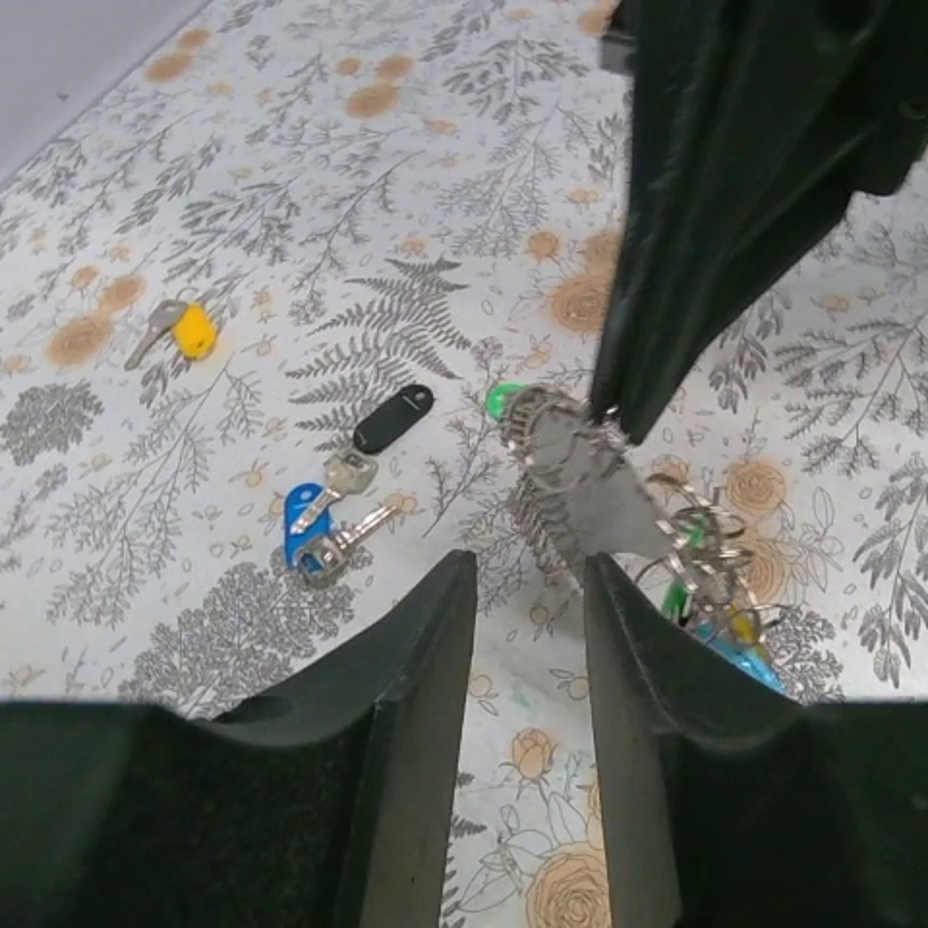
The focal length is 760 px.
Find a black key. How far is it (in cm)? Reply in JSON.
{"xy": [389, 418], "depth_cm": 38.7}
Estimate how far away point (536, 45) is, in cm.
54.6
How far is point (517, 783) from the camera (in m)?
0.292
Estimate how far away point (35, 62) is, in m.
0.571
